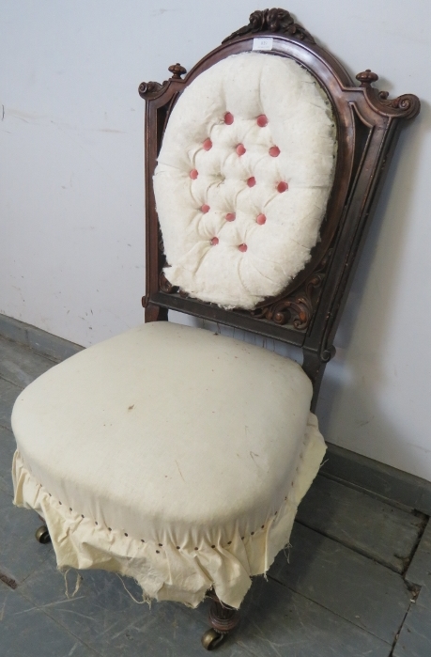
how long the tufted upholstery at (244, 179) is?
a: 45.3 cm b: 75.2 cm c: 124.8 cm
=> a
What's the actual width across the tufted upholstery at (244, 179)?
a: 31.0 cm b: 21.5 cm
=> a
Check the length of the mahogany chair frame.
a: 227.8 cm b: 336.6 cm c: 104.4 cm d: 154.2 cm
=> c
